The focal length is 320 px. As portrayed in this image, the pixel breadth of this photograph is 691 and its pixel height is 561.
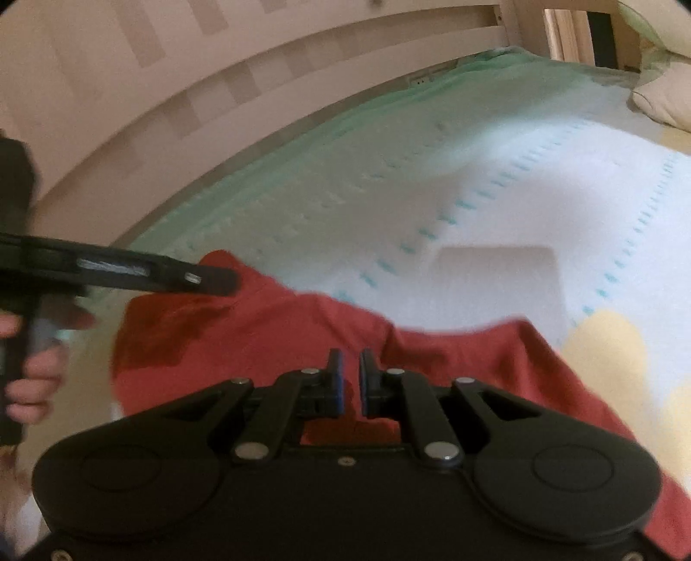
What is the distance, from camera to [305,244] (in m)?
0.334

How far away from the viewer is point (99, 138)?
0.364 metres

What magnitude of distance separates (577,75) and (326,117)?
0.603m

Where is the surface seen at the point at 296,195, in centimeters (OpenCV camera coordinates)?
(-7.2, -12.2, 42.4)

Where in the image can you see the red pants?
[268, 341]

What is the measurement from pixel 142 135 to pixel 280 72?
26.3cm

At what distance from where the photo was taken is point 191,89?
41.4cm

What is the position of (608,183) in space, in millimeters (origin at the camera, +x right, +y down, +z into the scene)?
(272, -107, 249)

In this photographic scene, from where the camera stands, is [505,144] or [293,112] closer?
[505,144]

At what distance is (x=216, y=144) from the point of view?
465mm

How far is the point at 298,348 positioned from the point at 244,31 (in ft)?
1.781

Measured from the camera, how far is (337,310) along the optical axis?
0.718 feet

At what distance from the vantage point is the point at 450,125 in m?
0.447

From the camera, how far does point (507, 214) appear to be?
0.883 ft

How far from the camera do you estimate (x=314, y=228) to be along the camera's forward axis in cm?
35.3

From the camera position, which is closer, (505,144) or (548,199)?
(548,199)

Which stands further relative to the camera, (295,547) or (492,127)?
(492,127)

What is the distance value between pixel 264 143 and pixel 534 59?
0.775 metres

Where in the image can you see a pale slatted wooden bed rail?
(259,82)
